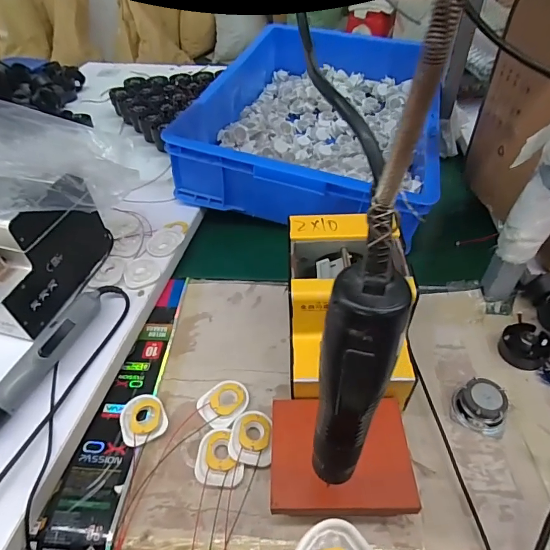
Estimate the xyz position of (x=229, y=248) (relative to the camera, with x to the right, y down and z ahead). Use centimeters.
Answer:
(-7.4, -4.3, 66.3)

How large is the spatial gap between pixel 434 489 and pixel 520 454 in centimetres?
10.1

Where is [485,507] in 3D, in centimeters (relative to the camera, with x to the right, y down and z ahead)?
(19.9, 22.0, 38.2)

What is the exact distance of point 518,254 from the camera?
48.3 cm

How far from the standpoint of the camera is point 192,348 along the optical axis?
531mm

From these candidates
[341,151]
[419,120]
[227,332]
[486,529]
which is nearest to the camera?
[419,120]

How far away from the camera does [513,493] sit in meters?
0.39

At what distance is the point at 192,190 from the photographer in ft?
2.20

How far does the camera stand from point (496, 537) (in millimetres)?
364

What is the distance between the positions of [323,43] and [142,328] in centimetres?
84.3

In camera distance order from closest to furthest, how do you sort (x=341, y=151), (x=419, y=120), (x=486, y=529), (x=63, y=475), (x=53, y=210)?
(x=419, y=120)
(x=486, y=529)
(x=63, y=475)
(x=53, y=210)
(x=341, y=151)

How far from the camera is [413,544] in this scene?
0.37 meters

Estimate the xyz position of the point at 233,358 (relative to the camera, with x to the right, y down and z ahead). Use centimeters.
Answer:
(-5.2, 10.7, 51.5)

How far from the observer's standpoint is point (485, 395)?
0.43 metres

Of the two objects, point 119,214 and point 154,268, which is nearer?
point 154,268

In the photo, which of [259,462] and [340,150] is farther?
[340,150]

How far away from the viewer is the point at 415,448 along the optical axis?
1.410 ft

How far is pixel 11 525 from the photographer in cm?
36.7

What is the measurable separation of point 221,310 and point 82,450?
0.760ft

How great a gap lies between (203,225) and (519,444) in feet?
1.77

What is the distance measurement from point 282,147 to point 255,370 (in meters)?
0.45

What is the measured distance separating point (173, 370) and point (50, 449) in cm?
15.1

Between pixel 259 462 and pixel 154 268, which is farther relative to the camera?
pixel 154 268
